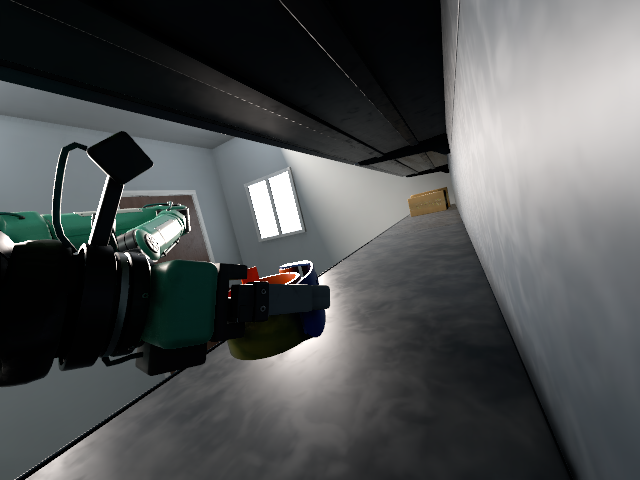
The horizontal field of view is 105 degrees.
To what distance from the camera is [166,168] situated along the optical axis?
110.70 inches

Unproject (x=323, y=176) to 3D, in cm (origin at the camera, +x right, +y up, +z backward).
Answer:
(3.9, 70.4, -274.0)

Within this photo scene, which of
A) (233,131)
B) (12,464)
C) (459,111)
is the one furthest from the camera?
(12,464)

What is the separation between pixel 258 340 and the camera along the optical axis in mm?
201

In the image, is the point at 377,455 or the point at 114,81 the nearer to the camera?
the point at 377,455

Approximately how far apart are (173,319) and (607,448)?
6.83 inches

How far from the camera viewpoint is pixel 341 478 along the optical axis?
0.132 meters

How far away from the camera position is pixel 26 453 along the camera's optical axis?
1.652 metres

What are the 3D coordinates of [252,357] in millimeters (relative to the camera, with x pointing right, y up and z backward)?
(-56, -97, -204)

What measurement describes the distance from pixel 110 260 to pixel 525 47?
0.202 meters

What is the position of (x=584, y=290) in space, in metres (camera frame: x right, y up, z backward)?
(0.075, -0.014, -0.070)

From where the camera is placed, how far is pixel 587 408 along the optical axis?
8.4 cm

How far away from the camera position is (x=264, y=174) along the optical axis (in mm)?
3098

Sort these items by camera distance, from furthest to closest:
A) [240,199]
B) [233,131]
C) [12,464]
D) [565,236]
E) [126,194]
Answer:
1. [240,199]
2. [126,194]
3. [12,464]
4. [233,131]
5. [565,236]

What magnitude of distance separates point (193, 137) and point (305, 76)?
10.257ft

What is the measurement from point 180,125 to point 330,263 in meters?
2.177

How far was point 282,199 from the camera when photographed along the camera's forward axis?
3.029 metres

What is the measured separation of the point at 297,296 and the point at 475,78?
197 mm

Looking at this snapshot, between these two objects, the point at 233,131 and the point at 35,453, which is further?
the point at 35,453

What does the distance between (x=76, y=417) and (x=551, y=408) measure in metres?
2.919

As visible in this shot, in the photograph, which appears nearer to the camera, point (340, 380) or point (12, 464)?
point (340, 380)

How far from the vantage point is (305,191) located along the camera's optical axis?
287.7cm

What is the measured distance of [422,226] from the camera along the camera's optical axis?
3.578ft
